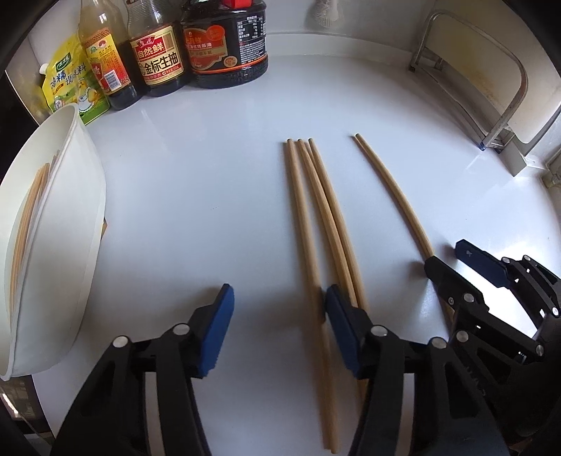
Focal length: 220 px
1. I need the actual distance from point (357, 261) to the single chopstick at (398, 196), not the on-screen one. Give it in inches. Tell me briefly.
Around 2.6 inches.
2. I want to know how far point (397, 190) is from the white counter at (210, 175). Give it in inches. Tell me briefly.
Roughly 5.8 inches in a straight line.
3. Give me the depth of point (397, 190). Give it in inches. Answer in a sentence.
It's roughly 5.9 inches from the lens.
4. How far apart, point to point, are point (333, 373) and point (236, 108) in inches? Tell me briefly.
Roughly 9.5 inches in a straight line.
5. From this vantage point, how far off is the single chopstick at (398, 196) in inches? Answer in a sentence.
It's about 5.9 inches away.
